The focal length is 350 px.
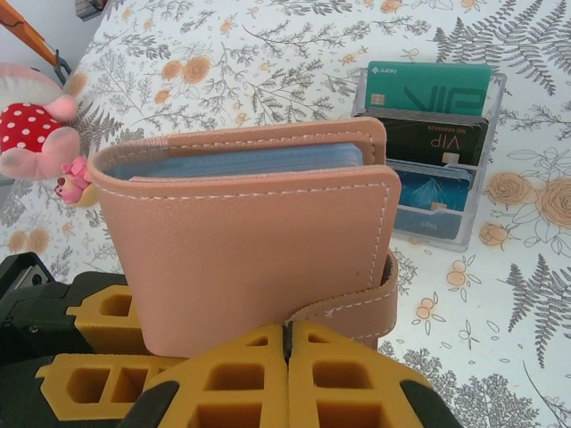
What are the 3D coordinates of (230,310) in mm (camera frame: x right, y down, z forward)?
(-16, 27, 98)

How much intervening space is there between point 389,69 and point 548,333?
0.725 ft

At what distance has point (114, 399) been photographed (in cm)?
9.9

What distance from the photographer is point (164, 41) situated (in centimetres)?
47.6

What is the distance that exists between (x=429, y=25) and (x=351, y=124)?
1.056ft

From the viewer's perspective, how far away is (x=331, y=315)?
0.097 m

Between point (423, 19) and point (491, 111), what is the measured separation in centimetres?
15.9

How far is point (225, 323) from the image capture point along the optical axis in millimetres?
101

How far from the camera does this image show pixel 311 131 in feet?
0.300

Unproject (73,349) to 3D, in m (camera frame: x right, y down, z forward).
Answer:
(-0.072, 0.046, 0.119)

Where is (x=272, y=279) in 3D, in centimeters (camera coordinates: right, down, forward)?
(-0.4, 1.7, 9.1)

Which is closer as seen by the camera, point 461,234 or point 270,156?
point 270,156

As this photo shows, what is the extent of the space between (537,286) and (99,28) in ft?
2.136

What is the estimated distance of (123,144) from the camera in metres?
0.091

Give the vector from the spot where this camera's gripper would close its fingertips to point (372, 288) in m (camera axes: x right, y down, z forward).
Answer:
(0.023, -0.014, 0.001)

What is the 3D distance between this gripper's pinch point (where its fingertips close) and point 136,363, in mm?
51

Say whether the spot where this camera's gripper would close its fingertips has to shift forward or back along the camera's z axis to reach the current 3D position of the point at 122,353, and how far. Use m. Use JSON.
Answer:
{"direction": "forward", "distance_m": 0.028}

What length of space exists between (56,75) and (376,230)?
692mm

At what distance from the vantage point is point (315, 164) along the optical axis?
0.087m

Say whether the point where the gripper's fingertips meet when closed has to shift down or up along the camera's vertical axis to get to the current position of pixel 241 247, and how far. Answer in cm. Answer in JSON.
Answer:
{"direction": "up", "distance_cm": 2.6}

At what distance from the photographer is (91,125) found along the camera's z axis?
1.586ft

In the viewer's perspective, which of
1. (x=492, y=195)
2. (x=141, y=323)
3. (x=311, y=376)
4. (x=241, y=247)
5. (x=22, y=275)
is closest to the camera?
(x=311, y=376)

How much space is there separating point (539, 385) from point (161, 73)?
50.6 cm

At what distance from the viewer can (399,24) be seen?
0.353 m

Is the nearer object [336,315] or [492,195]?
[336,315]

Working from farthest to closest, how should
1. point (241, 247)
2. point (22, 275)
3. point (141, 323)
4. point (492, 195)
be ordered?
point (492, 195) > point (22, 275) > point (141, 323) > point (241, 247)
